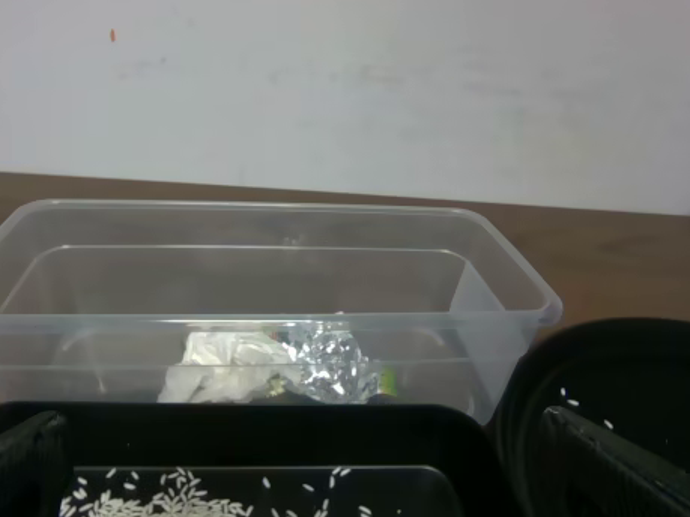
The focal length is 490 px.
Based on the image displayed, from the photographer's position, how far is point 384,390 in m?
0.268

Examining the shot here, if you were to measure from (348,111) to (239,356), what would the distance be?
0.406 metres

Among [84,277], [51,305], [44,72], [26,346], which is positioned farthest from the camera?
[44,72]

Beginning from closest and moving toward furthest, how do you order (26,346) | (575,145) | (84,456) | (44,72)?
(26,346), (84,456), (44,72), (575,145)

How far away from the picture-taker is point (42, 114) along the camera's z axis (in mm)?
548

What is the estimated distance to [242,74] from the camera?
1.798ft

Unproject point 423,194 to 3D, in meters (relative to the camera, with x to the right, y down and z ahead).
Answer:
(0.099, -0.083, 0.646)

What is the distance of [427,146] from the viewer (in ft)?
2.010

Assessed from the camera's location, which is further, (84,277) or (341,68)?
(341,68)

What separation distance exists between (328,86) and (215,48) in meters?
0.132

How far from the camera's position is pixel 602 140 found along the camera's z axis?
0.629 meters

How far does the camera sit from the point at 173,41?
1.714 feet

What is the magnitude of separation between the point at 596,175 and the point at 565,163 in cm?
4.6

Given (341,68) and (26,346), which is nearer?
(26,346)

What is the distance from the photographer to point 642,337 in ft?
1.336

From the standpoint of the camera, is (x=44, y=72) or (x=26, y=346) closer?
(x=26, y=346)

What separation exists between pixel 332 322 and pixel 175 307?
0.587ft

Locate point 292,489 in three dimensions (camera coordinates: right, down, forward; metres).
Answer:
(-0.029, 0.124, 0.259)

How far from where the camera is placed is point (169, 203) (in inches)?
12.88

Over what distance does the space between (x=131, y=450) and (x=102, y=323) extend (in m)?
0.077

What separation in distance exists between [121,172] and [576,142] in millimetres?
568

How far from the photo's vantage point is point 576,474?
0.085 metres

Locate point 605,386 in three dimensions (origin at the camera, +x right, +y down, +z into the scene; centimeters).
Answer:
(18.5, 9.2, 36.4)
